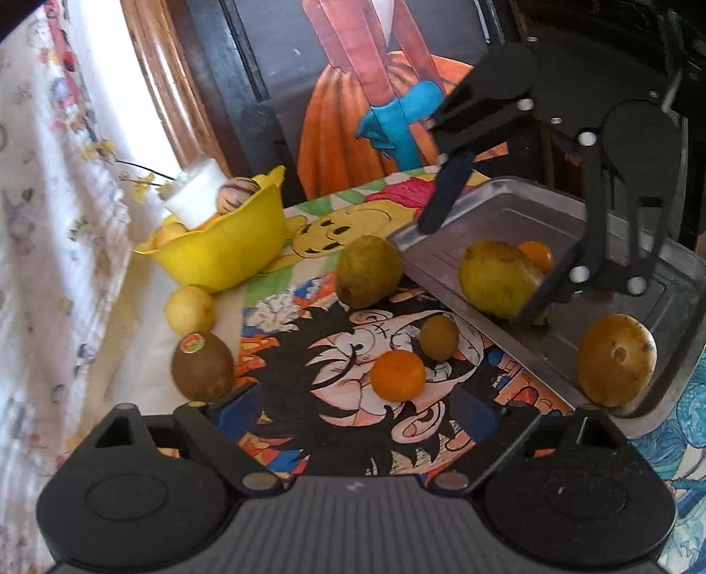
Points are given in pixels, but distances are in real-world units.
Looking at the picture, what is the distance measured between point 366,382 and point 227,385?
0.353 feet

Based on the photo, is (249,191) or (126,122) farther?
(126,122)

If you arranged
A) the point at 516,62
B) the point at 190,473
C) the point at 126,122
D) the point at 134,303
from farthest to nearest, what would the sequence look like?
1. the point at 126,122
2. the point at 134,303
3. the point at 516,62
4. the point at 190,473

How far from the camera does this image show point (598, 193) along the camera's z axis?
10.5 centimetres

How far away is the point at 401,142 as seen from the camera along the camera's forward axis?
72.5 centimetres

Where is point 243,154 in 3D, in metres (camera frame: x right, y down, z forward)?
(-0.254, -0.343, 0.654)

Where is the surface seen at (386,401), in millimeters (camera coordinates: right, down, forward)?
(19, 59, 198)

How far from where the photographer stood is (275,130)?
64.3cm

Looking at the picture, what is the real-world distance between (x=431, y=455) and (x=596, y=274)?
12.2 centimetres

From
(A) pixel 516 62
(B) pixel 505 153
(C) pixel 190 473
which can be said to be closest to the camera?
(C) pixel 190 473

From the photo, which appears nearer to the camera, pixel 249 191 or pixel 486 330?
pixel 486 330

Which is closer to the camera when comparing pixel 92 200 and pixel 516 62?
pixel 516 62

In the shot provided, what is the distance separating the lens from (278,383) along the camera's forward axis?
0.23 meters

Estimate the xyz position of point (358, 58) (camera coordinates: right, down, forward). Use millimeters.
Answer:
(6, -565, 591)

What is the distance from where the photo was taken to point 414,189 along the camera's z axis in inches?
18.77

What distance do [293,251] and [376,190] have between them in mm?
183

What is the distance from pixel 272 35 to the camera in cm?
51.5

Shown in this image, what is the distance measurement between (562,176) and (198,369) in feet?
3.34

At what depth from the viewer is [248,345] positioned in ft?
0.93

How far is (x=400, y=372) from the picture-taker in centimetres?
18.6

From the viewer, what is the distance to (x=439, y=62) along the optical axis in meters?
0.63

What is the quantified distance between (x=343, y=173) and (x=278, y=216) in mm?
417

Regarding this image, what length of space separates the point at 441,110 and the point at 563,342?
16.7 centimetres
